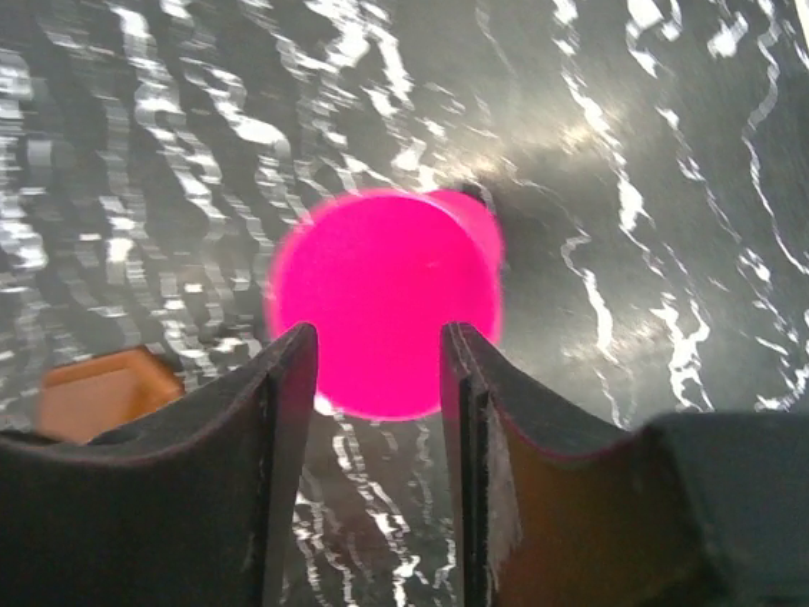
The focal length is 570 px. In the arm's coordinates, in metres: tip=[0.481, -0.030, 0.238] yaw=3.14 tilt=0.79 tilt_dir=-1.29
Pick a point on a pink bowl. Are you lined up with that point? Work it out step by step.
Pink bowl: pixel (390, 264)
Going straight down, the gripper lands at: (421, 297)
Error right in the picture ≈ -0.012 m
Error up in the picture ≈ 0.012 m
Picture right, in the arm's axes = (cos(yaw), sin(yaw)) = (cos(3.14), sin(3.14)) = (-1.000, 0.002)
Picture up, in the arm's axes = (-sin(yaw), cos(yaw)) = (-0.002, -1.000)
Move = error right * picture right + error up * picture up = -0.012 * (-1.000, 0.002) + 0.012 * (-0.002, -1.000) = (0.012, -0.012) m
New position = tip + move = (0.481, -0.030) + (0.012, -0.012) = (0.493, -0.042) m
Length of the move = sqrt(0.012^2 + (-0.012)^2) = 0.017 m
Lined up (within 0.02 m)? 0.017 < 0.02, so yes
